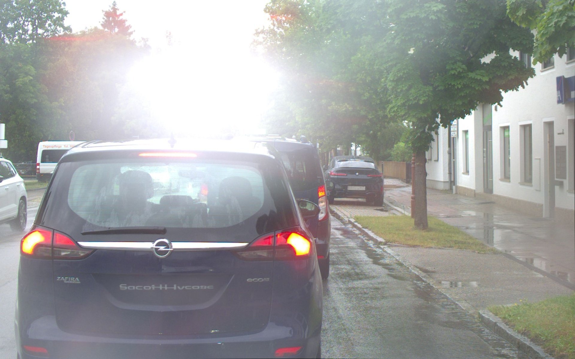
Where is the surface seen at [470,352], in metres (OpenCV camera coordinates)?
(1.50, 1.43, 8.35)

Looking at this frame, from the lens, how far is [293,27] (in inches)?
1816

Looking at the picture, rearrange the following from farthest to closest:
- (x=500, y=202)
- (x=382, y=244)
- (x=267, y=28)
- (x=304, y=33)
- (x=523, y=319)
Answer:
(x=267, y=28)
(x=304, y=33)
(x=500, y=202)
(x=382, y=244)
(x=523, y=319)

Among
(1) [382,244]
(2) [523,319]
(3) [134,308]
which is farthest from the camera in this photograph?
(1) [382,244]

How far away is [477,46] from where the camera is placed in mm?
20340

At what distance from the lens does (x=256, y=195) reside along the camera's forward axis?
560 cm

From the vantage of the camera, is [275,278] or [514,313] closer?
[275,278]

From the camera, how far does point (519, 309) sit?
9.99 metres

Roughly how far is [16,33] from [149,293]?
45.3 metres

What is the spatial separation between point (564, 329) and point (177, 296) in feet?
14.1

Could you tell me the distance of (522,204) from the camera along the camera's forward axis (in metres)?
29.0

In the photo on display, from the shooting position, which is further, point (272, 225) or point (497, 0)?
point (497, 0)

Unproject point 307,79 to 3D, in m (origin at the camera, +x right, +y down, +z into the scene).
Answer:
(0.95, -4.22, 45.15)

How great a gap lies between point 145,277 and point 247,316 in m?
0.58

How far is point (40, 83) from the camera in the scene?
4746cm

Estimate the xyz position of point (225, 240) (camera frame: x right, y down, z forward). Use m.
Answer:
(-0.33, 0.34, 5.54)

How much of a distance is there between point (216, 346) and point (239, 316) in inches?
7.9

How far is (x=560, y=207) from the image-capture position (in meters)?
25.2

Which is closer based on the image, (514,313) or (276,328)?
(276,328)

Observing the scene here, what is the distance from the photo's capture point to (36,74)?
1896 inches

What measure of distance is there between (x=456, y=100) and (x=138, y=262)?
1458 centimetres

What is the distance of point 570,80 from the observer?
2244cm

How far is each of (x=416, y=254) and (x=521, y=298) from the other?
5.02 meters
